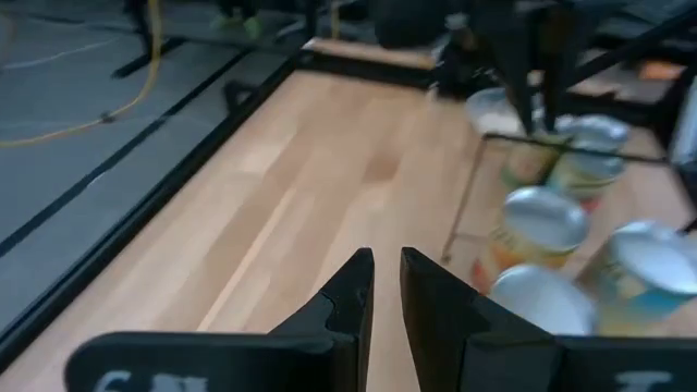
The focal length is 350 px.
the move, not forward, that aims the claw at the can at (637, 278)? You'd go 19.9 centimeters to the right and 8.6 centimeters down.
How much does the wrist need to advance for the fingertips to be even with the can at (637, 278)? 12.4 centimeters or so.
